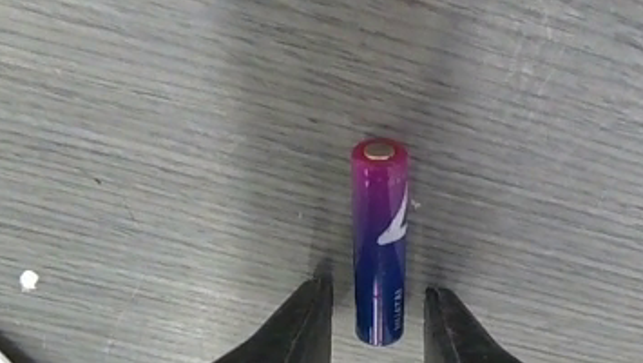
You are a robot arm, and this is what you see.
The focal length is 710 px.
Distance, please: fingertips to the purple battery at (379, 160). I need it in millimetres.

35

